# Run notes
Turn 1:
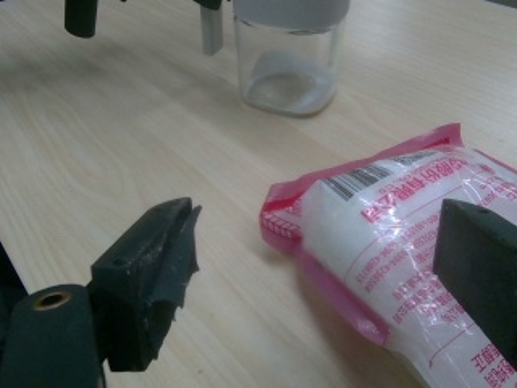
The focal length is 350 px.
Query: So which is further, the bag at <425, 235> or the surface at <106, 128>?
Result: The surface at <106, 128>.
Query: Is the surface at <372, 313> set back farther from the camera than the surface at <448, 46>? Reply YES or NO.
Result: NO.
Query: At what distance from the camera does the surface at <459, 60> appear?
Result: Approx. 339 millimetres.
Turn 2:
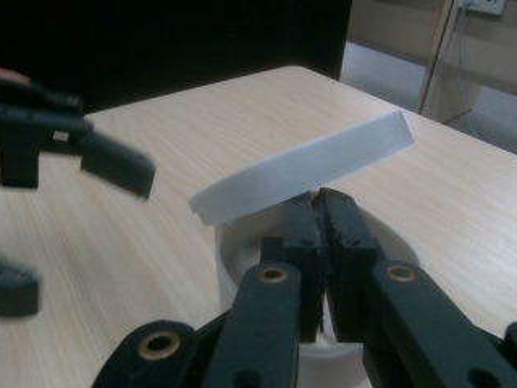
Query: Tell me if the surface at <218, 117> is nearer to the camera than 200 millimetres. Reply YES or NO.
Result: NO.
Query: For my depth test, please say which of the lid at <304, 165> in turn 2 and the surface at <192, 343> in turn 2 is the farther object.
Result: The lid at <304, 165> in turn 2.
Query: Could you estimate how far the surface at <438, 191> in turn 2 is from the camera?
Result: Approx. 341 millimetres.
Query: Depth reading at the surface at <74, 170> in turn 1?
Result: Approx. 239 millimetres.
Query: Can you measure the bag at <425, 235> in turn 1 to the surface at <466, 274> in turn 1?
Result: Approx. 52 millimetres.
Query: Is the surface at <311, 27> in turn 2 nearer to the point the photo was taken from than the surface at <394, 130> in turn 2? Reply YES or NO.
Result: NO.
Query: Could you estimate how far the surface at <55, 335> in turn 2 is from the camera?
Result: Approx. 227 millimetres.
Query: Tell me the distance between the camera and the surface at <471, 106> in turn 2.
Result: Approx. 1925 millimetres.
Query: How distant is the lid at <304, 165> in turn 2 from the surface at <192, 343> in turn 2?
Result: Approx. 52 millimetres.
